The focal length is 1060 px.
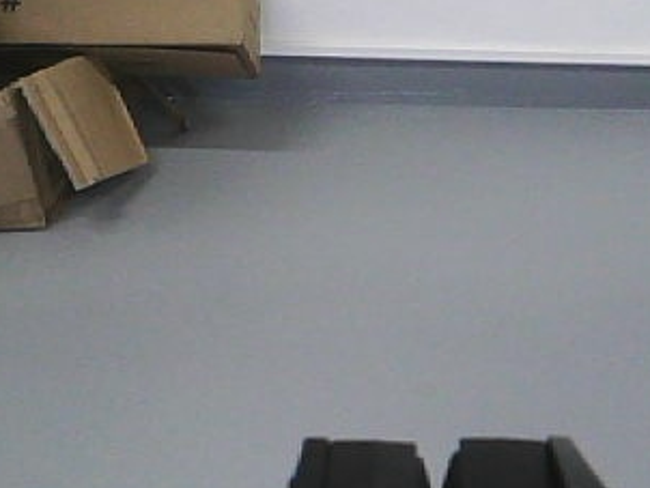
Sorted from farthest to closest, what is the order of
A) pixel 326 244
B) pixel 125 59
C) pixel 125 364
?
pixel 125 59
pixel 326 244
pixel 125 364

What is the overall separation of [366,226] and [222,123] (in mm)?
529

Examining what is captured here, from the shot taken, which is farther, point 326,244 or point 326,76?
point 326,76

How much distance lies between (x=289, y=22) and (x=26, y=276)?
82.6 centimetres

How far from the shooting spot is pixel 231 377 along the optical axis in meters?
1.588

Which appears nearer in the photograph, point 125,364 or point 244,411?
point 244,411

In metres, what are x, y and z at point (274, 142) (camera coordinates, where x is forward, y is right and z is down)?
(2.243, -0.105, -0.212)

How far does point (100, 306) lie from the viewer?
5.780ft

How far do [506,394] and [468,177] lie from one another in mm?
658

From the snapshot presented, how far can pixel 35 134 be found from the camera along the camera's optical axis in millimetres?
1918

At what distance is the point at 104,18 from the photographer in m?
2.017

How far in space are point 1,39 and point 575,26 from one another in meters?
1.148

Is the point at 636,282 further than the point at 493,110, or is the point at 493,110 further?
the point at 493,110

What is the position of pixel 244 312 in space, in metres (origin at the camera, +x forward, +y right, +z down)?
(1.729, -0.128, 0.110)

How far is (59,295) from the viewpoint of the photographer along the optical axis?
1790 millimetres

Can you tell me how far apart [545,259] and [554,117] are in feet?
1.891

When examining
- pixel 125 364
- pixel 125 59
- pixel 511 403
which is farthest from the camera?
pixel 125 59

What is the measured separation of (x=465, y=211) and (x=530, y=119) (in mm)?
431

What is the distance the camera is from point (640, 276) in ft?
5.832

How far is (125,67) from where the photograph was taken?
2.097m

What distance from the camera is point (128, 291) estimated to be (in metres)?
1.795

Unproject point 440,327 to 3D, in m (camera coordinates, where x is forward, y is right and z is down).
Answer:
(1.676, 0.181, 0.133)

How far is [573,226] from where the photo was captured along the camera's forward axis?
75.52 inches
